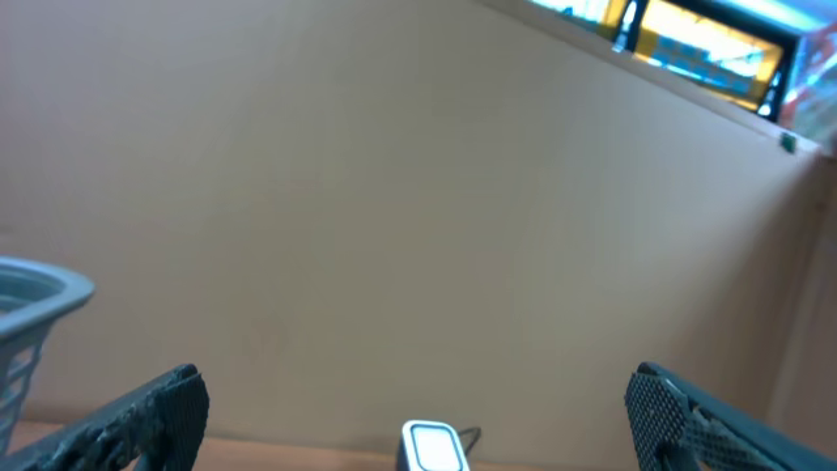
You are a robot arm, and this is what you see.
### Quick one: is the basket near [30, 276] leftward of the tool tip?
Yes.

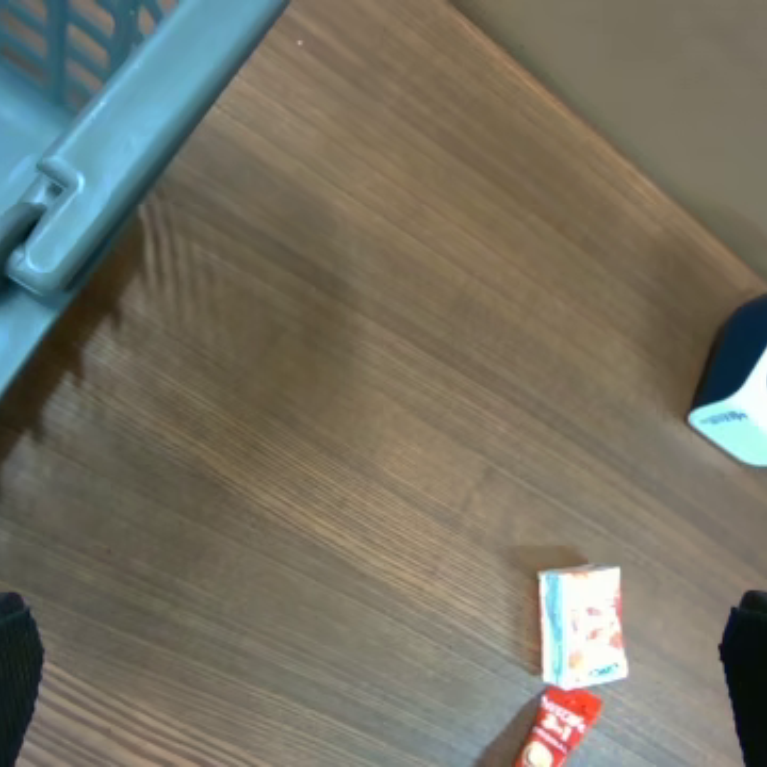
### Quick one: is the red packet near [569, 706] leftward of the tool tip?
No.

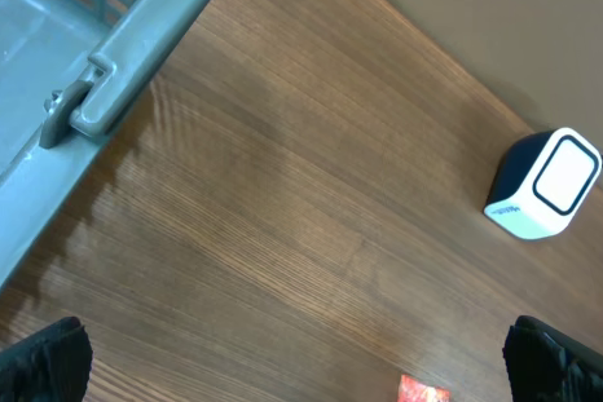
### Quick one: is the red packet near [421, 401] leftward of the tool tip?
No.

